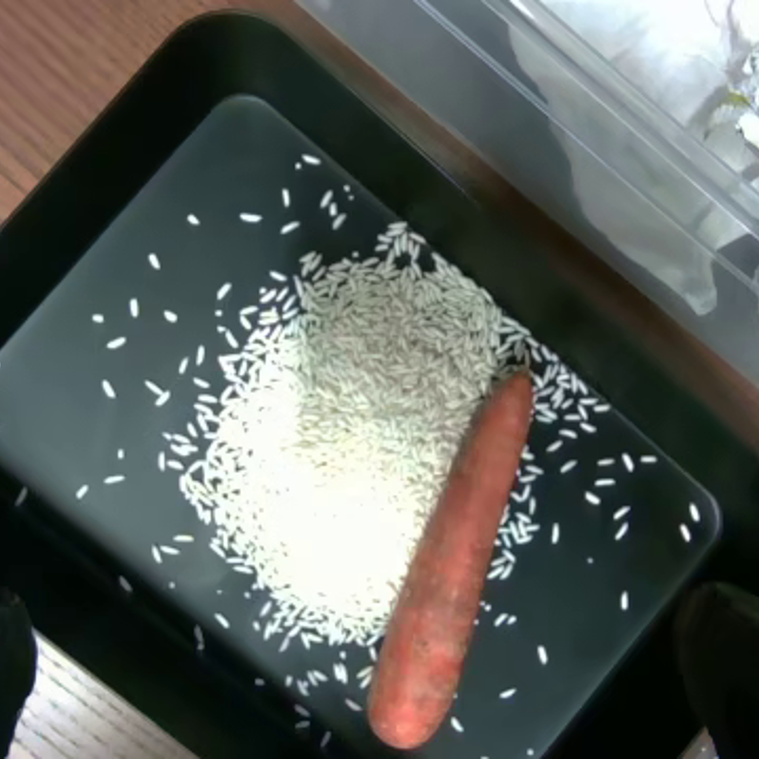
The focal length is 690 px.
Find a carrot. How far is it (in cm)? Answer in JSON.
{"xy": [426, 639], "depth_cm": 22.4}
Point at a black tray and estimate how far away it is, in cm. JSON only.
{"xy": [53, 547], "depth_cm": 23.9}
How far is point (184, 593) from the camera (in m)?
0.24
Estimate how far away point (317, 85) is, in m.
0.22
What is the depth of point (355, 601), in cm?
24.8
